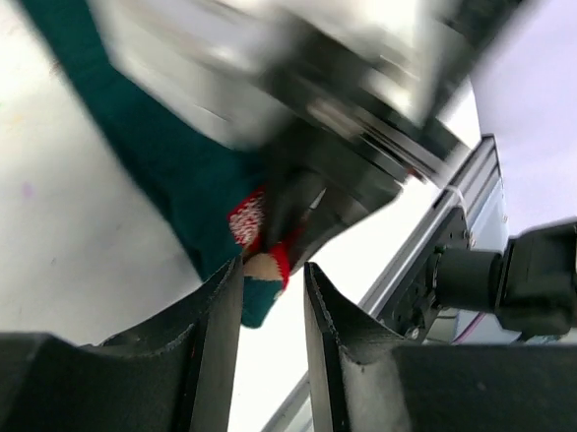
For this image, determine the depth of the surface at (6, 281). Use a full sentence.
Along the camera's viewing axis, the surface at (6, 281) is 14.1 cm out.

Given the surface at (286, 152) and the surface at (343, 368), return the one farther from the camera. Use a full sentence.
Between the surface at (286, 152) and the surface at (343, 368), the more distant from the lens is the surface at (286, 152).

Say which is nearer to the lens: the surface at (220, 190) or the surface at (551, 17). Use a full sentence.
Comparing the surface at (220, 190) and the surface at (551, 17), the smaller distance from the camera belongs to the surface at (220, 190).

